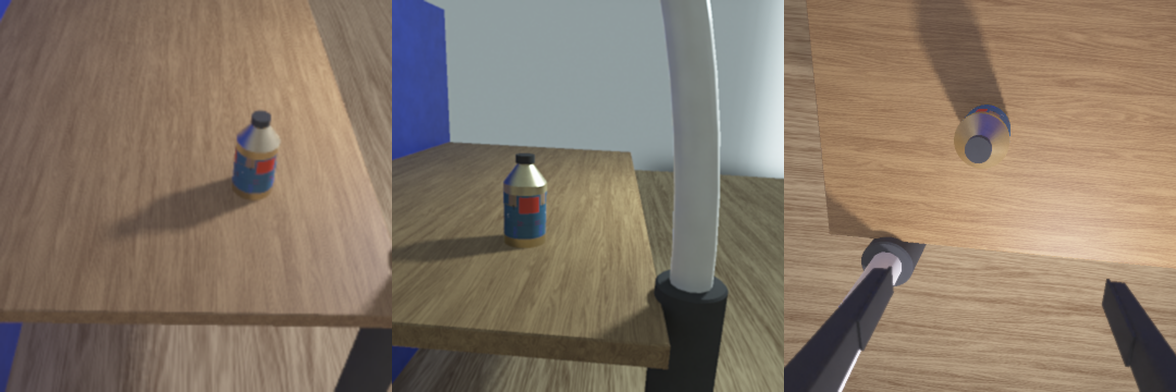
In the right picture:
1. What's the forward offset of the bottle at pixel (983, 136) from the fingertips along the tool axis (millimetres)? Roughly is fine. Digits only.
298
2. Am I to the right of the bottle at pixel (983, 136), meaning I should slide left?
Yes.
